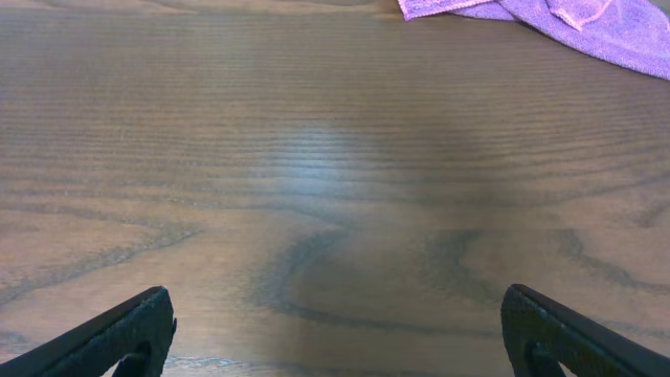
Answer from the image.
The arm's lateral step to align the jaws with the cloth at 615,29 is 0.222 metres right.
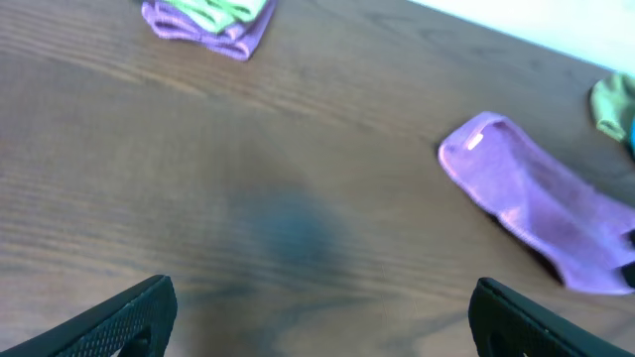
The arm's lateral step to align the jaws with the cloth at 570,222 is 0.275 metres right.
